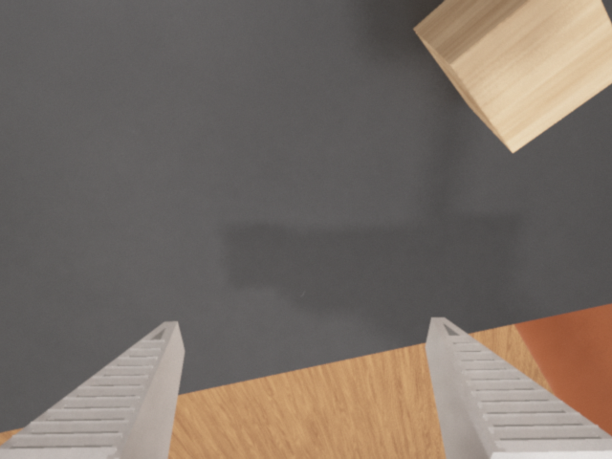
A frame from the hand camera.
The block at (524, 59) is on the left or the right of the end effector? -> Right.
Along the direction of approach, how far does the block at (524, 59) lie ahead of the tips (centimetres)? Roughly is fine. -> Approximately 5 centimetres.
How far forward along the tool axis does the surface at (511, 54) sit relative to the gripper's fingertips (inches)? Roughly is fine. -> Approximately 2 inches.
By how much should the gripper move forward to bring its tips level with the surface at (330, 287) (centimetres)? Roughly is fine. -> Approximately 8 centimetres.
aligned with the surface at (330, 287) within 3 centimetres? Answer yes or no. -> No.
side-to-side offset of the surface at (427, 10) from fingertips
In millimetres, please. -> Right: 45 millimetres.
